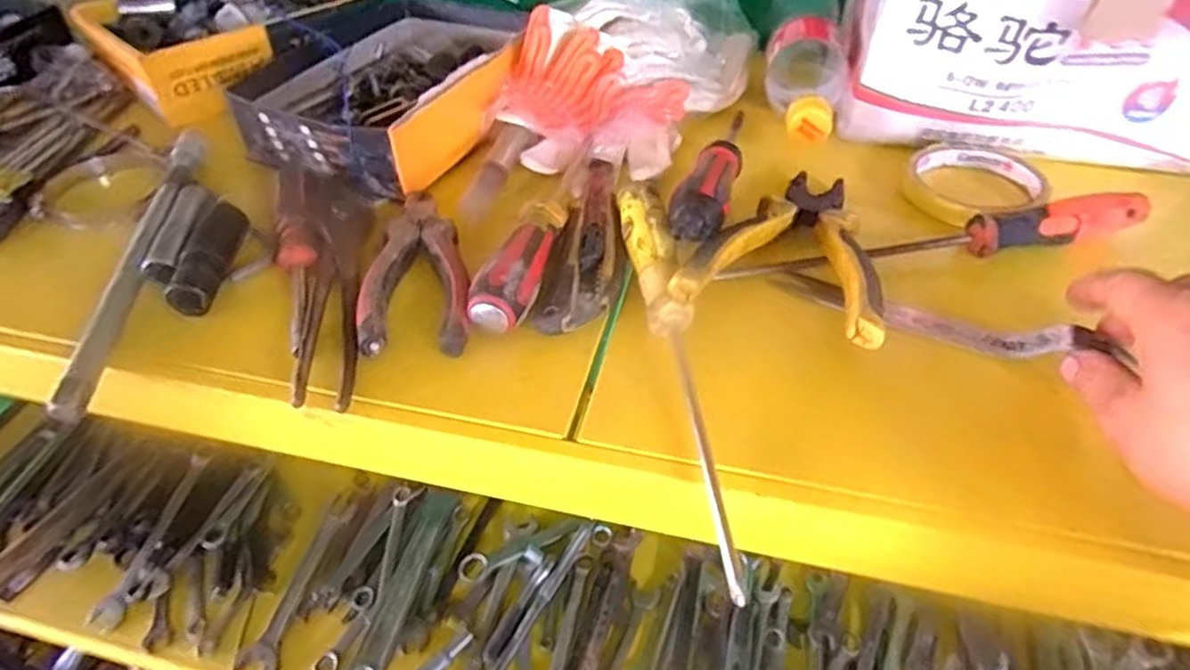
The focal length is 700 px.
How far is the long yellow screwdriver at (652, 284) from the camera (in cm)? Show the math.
Opposite edges: (620, 185), (745, 604)
Physical size across the line of sight ≈ 21.7 cm
Apparent size = √((745 - 620)² + (604 - 185)²) = 437 px
Depth = focal length · physical size / apparent size = 700 · 21.7 / 437 = 34.8 cm
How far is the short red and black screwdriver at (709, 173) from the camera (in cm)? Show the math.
Opposite edges: (740, 110), (690, 243)
Physical size across the line of sight ≈ 8.7 cm
Apparent size = √((740 - 690)² + (243 - 110)²) = 142 px
Depth = focal length · physical size / apparent size = 700 · 8.7 / 142 = 42.9 cm
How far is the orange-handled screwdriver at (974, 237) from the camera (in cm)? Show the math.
Opposite edges: (719, 279), (1148, 200)
Physical size across the line of sight ≈ 26.1 cm
Apparent size = √((1148 - 719)² + (279 - 200)²) = 436 px
Depth = focal length · physical size / apparent size = 700 · 26.1 / 436 = 41.9 cm
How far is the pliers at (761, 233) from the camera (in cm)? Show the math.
Opposite edges: (657, 315), (883, 315)
Physical size across the line of sight ≈ 13.1 cm
Apparent size = 883 - 657 = 226 px
Depth = focal length · physical size / apparent size = 700 · 13.1 / 226 = 40.6 cm
